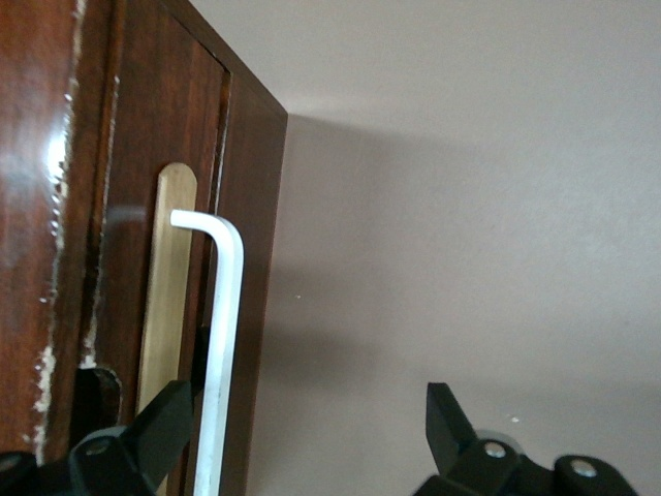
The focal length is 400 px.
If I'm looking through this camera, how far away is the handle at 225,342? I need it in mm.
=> approximately 175mm
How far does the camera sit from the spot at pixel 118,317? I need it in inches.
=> approximately 6.0in
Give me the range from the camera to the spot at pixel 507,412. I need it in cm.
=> approximately 30.3cm
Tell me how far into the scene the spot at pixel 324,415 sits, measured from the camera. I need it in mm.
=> approximately 329mm
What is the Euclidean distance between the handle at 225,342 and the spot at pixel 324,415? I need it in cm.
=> approximately 18.5cm
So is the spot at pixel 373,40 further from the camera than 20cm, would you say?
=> yes
